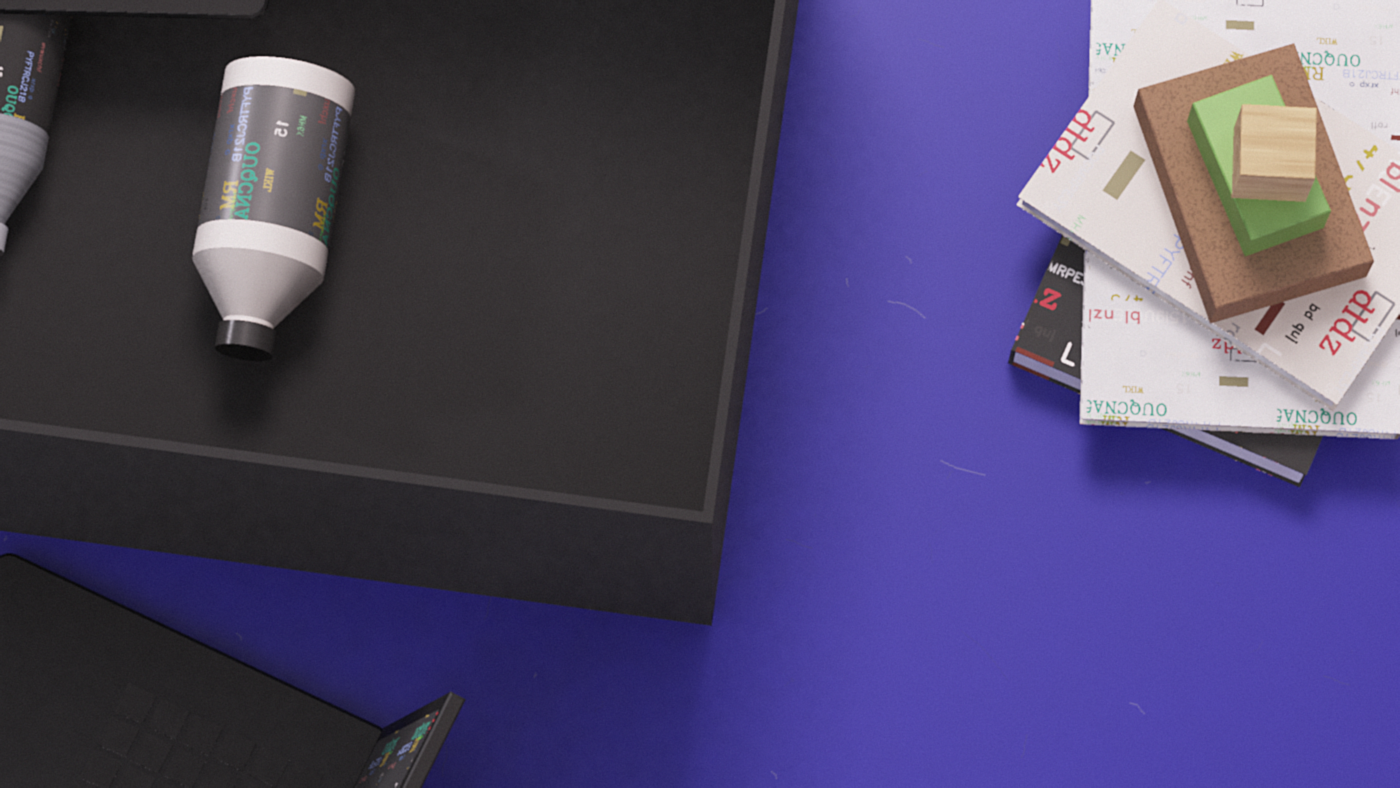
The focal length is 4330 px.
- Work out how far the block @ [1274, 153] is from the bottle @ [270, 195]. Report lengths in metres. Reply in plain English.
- It comes to 0.51 m.
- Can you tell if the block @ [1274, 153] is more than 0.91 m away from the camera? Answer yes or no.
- yes
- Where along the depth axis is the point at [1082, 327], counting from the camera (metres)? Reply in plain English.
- It's about 2.24 m away.
